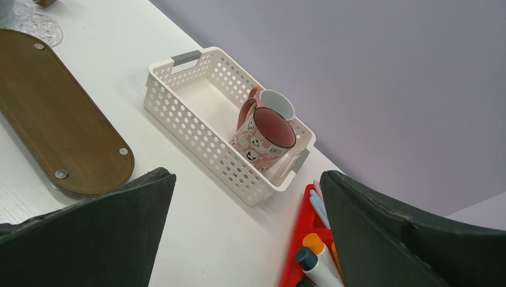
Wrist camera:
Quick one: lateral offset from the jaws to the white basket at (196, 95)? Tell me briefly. Roughly 11.6 cm left.
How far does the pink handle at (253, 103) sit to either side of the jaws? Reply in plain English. 0.7 cm right to line up with the pink handle at (253, 103).
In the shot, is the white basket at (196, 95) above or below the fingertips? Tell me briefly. The white basket at (196, 95) appears above the fingertips in the shot.
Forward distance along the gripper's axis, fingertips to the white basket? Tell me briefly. 34.8 cm.
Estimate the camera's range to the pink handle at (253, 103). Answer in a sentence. The camera is 47.0 cm from the pink handle at (253, 103).
